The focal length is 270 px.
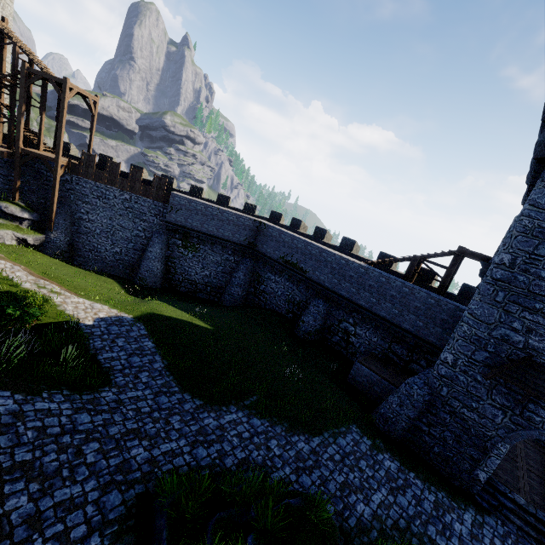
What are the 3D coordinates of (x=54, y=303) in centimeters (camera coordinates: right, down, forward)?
(-1169, 167, 1464)

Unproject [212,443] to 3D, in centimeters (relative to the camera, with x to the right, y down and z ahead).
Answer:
(-216, 614, 980)

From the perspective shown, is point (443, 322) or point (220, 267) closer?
point (443, 322)

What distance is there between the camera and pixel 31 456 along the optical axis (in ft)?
23.3

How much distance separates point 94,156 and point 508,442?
105 feet

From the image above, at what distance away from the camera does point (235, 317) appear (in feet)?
69.5

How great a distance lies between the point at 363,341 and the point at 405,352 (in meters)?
2.75

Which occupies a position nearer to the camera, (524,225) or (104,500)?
(104,500)

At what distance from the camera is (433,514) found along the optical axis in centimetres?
1020

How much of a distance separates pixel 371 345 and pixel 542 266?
33.3ft

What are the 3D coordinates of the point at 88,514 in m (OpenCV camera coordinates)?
(-4.52, 5.95, 6.69)

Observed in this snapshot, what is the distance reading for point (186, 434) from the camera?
9.76 m

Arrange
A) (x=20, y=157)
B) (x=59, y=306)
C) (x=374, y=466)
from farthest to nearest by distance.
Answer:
(x=20, y=157)
(x=59, y=306)
(x=374, y=466)

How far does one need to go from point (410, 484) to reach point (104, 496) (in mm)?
11062

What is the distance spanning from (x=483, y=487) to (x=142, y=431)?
14617 millimetres

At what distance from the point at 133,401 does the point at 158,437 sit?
1.92 metres

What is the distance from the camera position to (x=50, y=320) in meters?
13.3

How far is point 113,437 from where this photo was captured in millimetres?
8617

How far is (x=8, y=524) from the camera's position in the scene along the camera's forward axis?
6.02 m

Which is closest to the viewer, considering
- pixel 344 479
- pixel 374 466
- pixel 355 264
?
pixel 344 479

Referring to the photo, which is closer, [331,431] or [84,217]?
[331,431]

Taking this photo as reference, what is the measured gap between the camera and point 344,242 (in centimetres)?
2389

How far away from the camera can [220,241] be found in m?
25.0
